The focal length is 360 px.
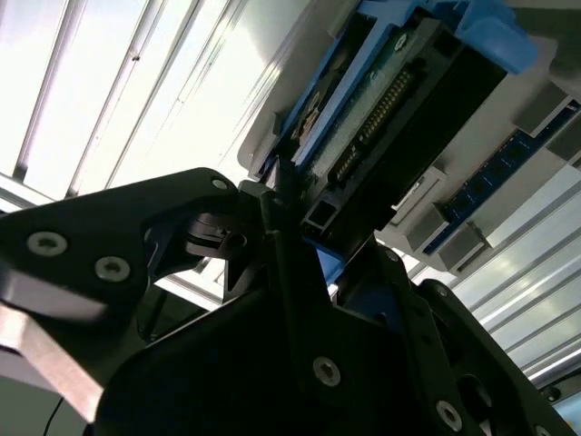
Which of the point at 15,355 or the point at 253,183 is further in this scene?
the point at 253,183

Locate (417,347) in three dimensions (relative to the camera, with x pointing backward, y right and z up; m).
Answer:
(-0.083, 0.030, -0.031)

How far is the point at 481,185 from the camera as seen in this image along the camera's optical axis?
0.256m

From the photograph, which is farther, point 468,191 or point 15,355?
point 468,191

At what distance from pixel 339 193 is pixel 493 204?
21.9 centimetres

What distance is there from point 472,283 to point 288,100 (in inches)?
9.43

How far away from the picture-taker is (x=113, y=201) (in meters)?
0.086

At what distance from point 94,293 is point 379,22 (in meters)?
0.124

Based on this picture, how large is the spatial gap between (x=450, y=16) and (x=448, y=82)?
0.020 m

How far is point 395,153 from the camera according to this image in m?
0.104

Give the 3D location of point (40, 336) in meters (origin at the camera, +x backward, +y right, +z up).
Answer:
(-0.064, -0.045, -0.022)

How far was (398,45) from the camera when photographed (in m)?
0.108

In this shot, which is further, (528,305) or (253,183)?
(528,305)

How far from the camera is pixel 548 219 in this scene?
292mm

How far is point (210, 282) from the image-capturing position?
0.337 metres

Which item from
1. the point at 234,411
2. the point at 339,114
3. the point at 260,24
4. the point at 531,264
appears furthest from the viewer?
the point at 531,264

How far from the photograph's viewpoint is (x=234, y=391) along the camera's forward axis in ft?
0.206

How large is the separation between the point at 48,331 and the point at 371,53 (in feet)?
0.390

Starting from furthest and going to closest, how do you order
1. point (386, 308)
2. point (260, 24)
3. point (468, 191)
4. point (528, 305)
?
point (528, 305) → point (468, 191) → point (260, 24) → point (386, 308)

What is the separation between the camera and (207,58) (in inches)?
9.18

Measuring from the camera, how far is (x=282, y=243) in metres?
0.096

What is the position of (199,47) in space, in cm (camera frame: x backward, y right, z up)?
(-23.0, -5.8, 10.8)

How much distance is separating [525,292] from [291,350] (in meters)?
0.349
